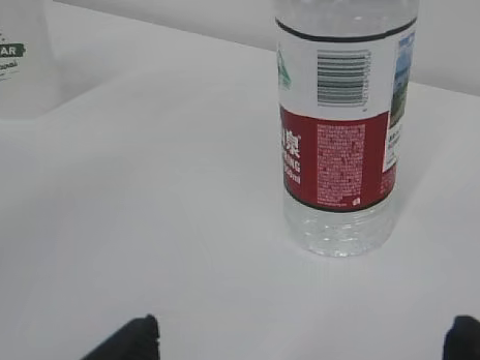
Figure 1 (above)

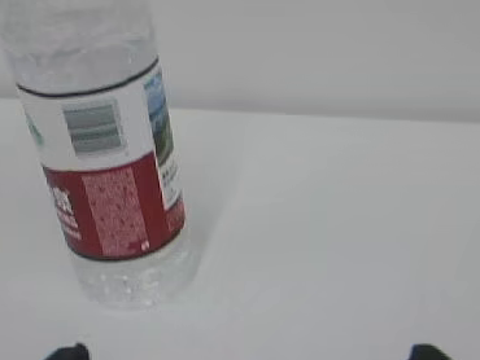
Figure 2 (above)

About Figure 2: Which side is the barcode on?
Left
